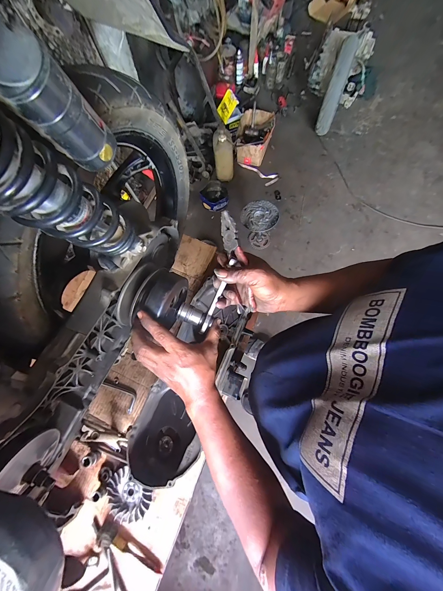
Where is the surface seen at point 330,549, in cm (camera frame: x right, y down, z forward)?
(8.9, 20.7, 18.7)

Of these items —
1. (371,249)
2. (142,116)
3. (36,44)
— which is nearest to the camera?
(36,44)

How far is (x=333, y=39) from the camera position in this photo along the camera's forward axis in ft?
4.983

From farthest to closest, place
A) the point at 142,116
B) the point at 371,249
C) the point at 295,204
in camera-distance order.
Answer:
the point at 295,204 > the point at 371,249 > the point at 142,116

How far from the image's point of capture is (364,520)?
0.558ft

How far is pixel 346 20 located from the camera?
1.752 metres

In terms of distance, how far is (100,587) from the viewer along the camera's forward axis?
1.609ft

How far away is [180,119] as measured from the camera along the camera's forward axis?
1.303 m

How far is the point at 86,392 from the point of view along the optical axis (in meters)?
0.410

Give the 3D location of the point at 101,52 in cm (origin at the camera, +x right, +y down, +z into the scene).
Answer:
(-59.8, -120.8, 114.5)

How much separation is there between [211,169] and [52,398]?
167.4cm

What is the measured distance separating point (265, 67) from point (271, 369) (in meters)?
2.586

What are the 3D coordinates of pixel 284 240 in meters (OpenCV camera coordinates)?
(0.415, -0.367, 1.522)

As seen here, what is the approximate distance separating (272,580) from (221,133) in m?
1.732

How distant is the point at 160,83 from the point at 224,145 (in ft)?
1.447

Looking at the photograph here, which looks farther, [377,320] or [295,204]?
[295,204]

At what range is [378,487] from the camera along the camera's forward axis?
0.170 meters

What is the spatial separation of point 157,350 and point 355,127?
2355 mm

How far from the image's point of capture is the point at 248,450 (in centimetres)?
34.5

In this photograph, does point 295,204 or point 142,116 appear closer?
point 142,116

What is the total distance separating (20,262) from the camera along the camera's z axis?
24.6 cm

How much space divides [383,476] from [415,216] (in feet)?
6.260

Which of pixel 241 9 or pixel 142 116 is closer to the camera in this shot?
pixel 142 116
